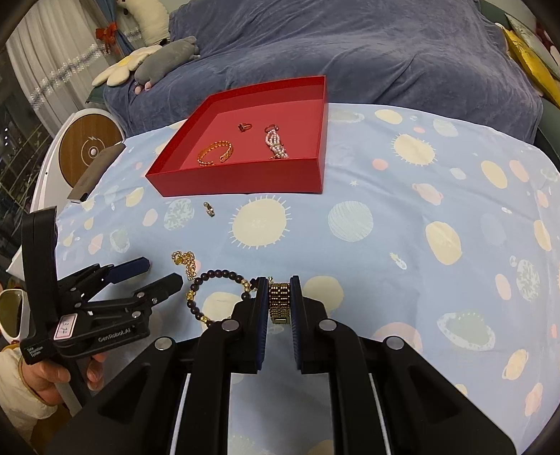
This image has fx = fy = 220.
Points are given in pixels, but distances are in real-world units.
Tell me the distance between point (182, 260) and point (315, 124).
26.9 cm.
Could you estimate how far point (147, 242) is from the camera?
25.9 cm.
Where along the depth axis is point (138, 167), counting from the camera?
37.9 cm.
